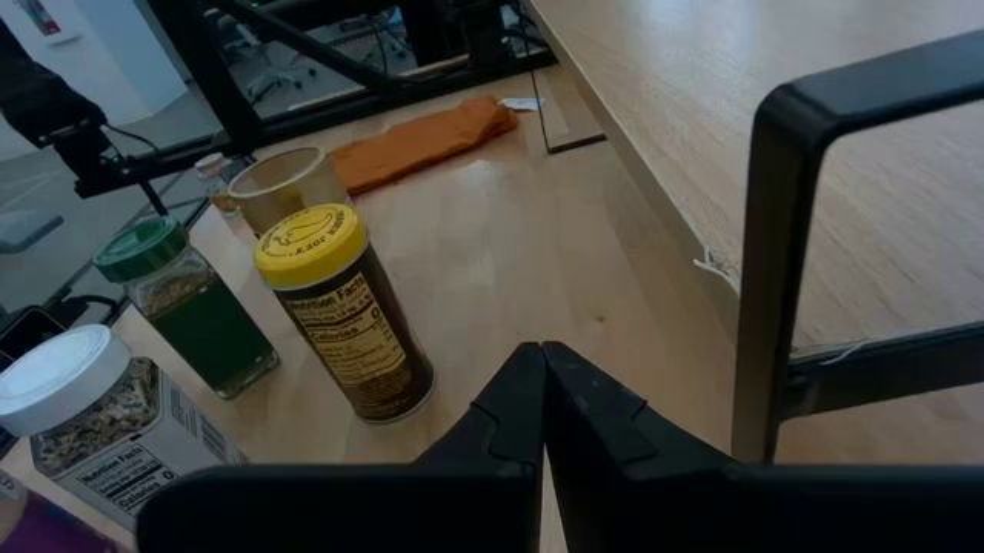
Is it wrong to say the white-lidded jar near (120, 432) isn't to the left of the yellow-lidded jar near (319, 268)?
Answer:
yes
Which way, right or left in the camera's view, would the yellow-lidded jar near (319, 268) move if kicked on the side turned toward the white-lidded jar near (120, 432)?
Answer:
right
